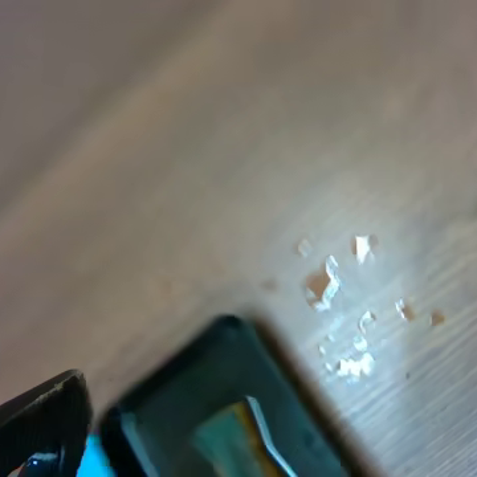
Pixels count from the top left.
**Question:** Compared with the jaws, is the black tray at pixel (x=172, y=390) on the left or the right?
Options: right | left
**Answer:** left

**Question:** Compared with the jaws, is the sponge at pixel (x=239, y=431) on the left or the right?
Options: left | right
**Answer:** left

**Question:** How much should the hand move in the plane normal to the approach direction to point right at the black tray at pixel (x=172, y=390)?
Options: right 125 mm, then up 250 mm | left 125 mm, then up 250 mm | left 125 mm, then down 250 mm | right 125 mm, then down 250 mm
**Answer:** left 125 mm, then down 250 mm

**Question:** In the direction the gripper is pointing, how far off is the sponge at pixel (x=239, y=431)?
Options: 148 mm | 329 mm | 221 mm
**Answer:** 221 mm

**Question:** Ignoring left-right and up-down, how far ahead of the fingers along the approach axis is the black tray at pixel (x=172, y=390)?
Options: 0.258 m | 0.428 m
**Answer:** 0.258 m

